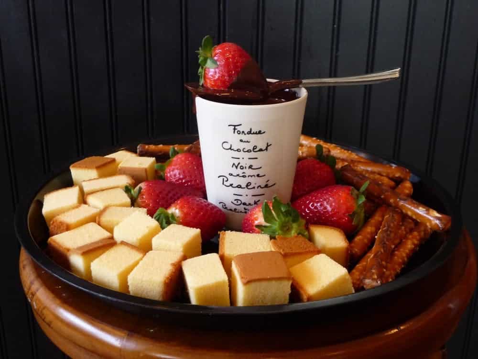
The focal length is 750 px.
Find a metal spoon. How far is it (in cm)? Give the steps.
Location: (337, 80)
Edges: (269, 86), (399, 74)
Span in pixels = sqrt((399 - 269)**2 + (86 - 74)**2) = 131 px
Physical span ~ 10.7 cm
Depth = focal length * physical span / span in pixels = 750 * 10.7 / 131 = 61.3 cm
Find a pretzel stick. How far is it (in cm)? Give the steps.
Location: (396, 200)
Edges: (340, 171), (448, 227)
Span in pixels = sqrt((448 - 340)**2 + (227 - 171)**2) = 122 px
Physical span ~ 10.2 cm
Depth = focal length * physical span / span in pixels = 750 * 10.2 / 122 = 62.7 cm
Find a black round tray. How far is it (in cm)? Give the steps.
Location: (245, 316)
Edges: (28, 252), (443, 263)
Span in pixels = sqrt((443 - 28)**2 + (263 - 252)**2) = 415 px
Physical span ~ 28.6 cm
Depth = focal length * physical span / span in pixels = 750 * 28.6 / 415 = 51.7 cm
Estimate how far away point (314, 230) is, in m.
0.58
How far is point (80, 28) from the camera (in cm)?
82.0
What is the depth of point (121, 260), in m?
0.54
